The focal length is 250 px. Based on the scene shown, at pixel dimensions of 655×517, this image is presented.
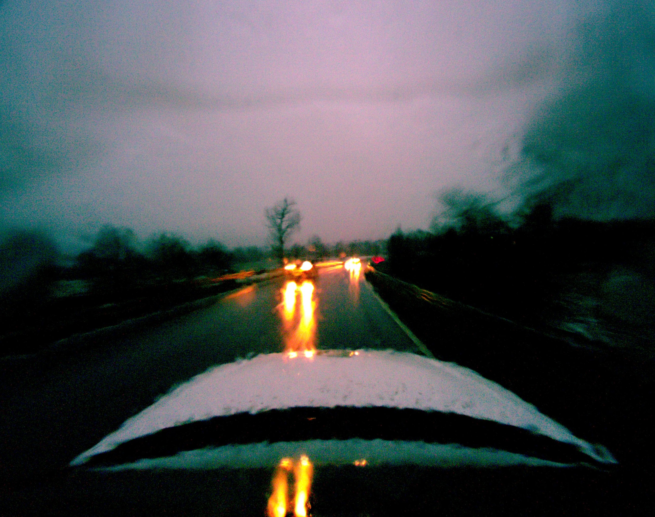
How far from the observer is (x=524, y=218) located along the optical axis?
7.10m

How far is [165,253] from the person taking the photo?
1879cm

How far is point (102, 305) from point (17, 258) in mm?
42275

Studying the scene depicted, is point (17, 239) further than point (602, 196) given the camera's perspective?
Yes

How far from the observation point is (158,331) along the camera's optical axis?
5146mm

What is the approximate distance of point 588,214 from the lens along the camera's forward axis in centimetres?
534

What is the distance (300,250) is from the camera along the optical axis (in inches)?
1946

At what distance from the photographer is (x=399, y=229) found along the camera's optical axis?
37603mm

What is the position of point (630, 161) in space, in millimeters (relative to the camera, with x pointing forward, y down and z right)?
(5698, -2190, 6939)

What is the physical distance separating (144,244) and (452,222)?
21230 millimetres

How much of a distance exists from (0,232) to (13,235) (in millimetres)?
1082

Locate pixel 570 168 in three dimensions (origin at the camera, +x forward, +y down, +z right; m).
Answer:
(5.54, -1.98, 5.38)

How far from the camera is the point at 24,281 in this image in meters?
31.3

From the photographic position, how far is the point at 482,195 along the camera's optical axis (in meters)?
12.5

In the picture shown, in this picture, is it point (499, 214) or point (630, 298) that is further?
point (499, 214)

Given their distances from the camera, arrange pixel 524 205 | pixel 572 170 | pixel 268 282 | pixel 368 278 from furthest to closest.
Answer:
pixel 368 278 → pixel 268 282 → pixel 524 205 → pixel 572 170

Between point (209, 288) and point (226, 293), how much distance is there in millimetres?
1438

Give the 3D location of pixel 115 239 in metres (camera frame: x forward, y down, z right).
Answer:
(39.63, -2.73, -35.05)

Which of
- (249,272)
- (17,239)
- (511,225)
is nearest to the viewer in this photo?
(511,225)

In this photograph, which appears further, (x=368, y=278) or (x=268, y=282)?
(x=368, y=278)

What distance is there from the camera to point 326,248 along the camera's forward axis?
6372 centimetres

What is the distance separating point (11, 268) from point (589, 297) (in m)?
50.5

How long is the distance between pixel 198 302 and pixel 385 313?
6718mm
